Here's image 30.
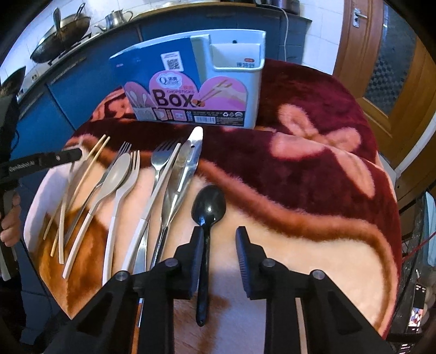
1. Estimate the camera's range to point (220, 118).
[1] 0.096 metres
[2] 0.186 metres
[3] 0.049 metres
[2] 0.186 metres
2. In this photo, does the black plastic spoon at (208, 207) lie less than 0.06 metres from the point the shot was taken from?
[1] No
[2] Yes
[1] No
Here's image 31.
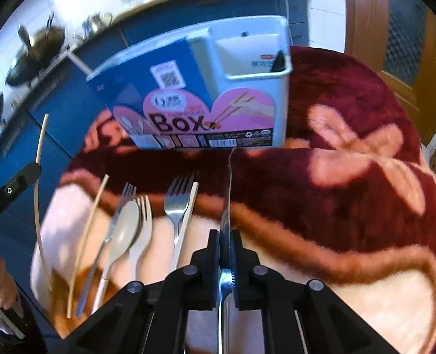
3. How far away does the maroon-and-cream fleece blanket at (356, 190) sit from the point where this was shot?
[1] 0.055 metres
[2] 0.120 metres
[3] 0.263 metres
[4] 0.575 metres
[2] 0.120 metres
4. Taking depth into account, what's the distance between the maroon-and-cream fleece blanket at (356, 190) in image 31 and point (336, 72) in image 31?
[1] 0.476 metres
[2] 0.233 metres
[2] 0.233 metres
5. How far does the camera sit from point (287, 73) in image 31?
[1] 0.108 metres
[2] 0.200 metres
[1] 0.108 metres
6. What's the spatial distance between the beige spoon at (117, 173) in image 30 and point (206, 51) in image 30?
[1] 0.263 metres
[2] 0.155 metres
[2] 0.155 metres
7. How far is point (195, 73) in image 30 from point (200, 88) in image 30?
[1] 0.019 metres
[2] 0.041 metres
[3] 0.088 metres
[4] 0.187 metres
[1] 0.019 metres
